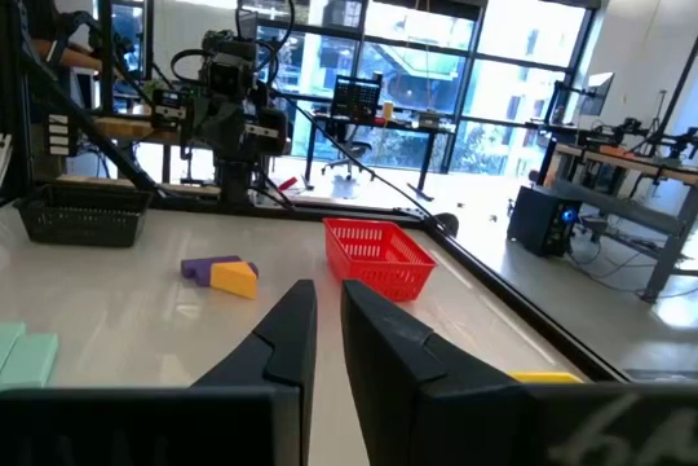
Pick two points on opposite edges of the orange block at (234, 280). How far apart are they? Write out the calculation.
True size: about 5.4 cm
Edges: (211, 280), (256, 280)
Size in the image = 256 - 211 = 45 px
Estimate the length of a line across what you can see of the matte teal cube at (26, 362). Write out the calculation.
True size: about 3.4 cm
Edges: (9, 357), (50, 370)
Size in the image = sqrt((50 - 9)^2 + (370 - 357)^2) = 43 px
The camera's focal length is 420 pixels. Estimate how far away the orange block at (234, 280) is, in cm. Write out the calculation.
Distance = focal length * true size / size in the image = 420 * 5.4 / 45 = 50.4 cm
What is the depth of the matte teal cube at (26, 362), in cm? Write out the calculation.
Distance = focal length * true size / size in the image = 420 * 3.4 / 43 = 33.2 cm
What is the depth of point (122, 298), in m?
0.44
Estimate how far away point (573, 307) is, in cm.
243.2
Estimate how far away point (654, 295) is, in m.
2.64
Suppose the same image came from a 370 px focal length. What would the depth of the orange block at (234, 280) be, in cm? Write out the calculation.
Distance = focal length * true size / size in the image = 370 * 5.4 / 45 = 44.4 cm
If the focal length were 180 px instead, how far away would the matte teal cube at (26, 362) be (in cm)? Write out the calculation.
Distance = focal length * true size / size in the image = 180 * 3.4 / 43 = 14.2 cm
